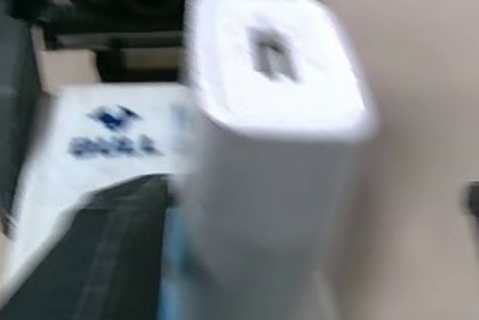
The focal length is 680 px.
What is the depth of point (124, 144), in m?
0.150
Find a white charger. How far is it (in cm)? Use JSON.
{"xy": [286, 120], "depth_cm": 9.4}
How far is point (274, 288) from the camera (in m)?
0.111
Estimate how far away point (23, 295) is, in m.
0.068
